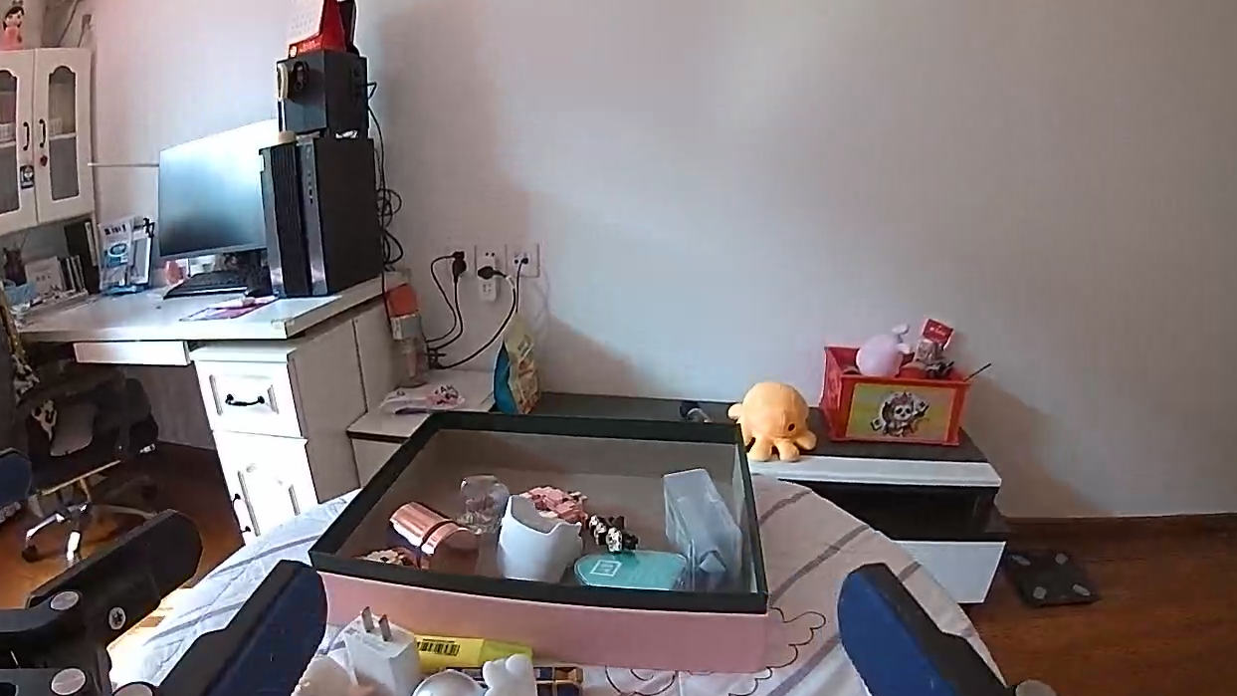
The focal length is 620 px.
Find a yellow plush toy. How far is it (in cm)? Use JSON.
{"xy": [774, 418], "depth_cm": 124.3}
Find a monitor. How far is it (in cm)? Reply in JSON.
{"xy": [212, 192], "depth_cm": 147.9}
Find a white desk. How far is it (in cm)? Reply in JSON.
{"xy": [262, 322], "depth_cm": 114.9}
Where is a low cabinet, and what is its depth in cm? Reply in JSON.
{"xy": [899, 471], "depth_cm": 116.7}
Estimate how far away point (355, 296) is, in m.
1.377
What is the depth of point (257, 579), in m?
0.403
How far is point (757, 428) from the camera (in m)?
1.266
